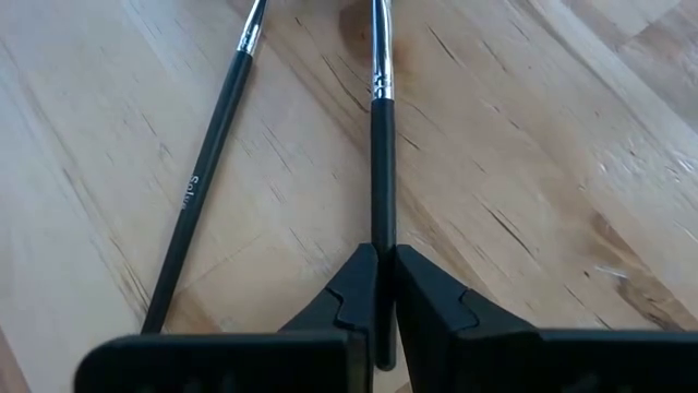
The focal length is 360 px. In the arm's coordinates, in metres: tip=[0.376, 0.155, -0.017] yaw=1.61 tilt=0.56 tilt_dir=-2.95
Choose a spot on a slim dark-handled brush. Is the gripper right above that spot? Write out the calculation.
Slim dark-handled brush: at (233, 85)
Where the gripper would land: (389, 257)
Error right in the picture ≈ -0.048 m
Error up in the picture ≈ 0.053 m
Picture right, in the arm's axes = (cos(yaw), sin(yaw)) = (cos(1.61), sin(1.61)) = (-0.039, 0.999)
Picture up, in the arm's axes = (-sin(yaw), cos(yaw)) = (-0.999, -0.039)
Move = error right × picture right + error up × picture up = -0.048 × (-0.039, 0.999) + 0.053 × (-0.999, -0.039) = (-0.051, -0.050) m
Target = tip + move = (0.376, 0.155) + (-0.051, -0.050) = (0.325, 0.105) m
Length of the move = √((-0.051)² + (-0.050)²) = 0.071 m
Lined up (within 0.02 m)? 0.071 ≥ 0.02, so no
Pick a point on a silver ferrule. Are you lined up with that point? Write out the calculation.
Silver ferrule: at (253, 25)
Where the gripper would land: (389, 257)
Error right in the picture ≈ -0.044 m
Error up in the picture ≈ 0.075 m
Picture right, in the arm's axes = (cos(yaw), sin(yaw)) = (cos(1.61), sin(1.61)) = (-0.039, 0.999)
Picture up, in the arm's axes = (-sin(yaw), cos(yaw)) = (-0.999, -0.039)
Move = error right × picture right + error up × picture up = -0.044 × (-0.039, 0.999) + 0.075 × (-0.999, -0.039) = (-0.073, -0.047) m
Target = tip + move = (0.376, 0.155) + (-0.073, -0.047) = (0.303, 0.108) m
Length of the move = √((-0.073)² + (-0.047)²) = 0.087 m
Lined up (within 0.02 m)? 0.087 ≥ 0.02, so no
